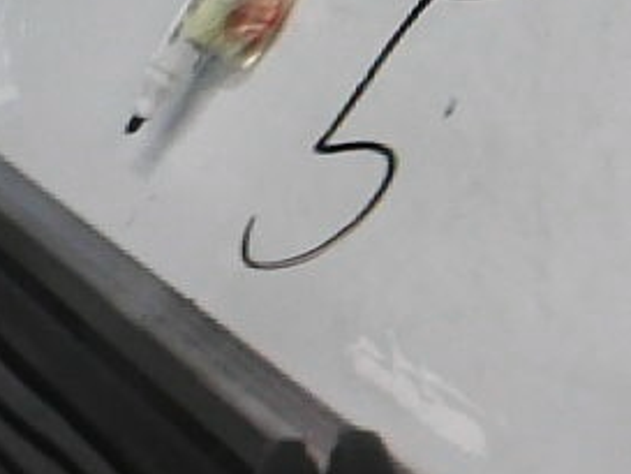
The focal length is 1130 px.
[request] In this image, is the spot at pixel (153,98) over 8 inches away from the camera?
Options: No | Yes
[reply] Yes
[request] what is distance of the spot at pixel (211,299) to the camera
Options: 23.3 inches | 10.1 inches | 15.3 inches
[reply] 15.3 inches
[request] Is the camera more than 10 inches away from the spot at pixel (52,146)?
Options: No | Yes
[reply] Yes
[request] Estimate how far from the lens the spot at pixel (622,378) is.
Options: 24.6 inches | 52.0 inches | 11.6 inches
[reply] 11.6 inches
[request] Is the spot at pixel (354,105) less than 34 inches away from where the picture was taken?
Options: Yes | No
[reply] Yes
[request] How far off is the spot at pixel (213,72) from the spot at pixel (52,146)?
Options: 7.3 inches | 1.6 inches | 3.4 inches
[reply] 3.4 inches
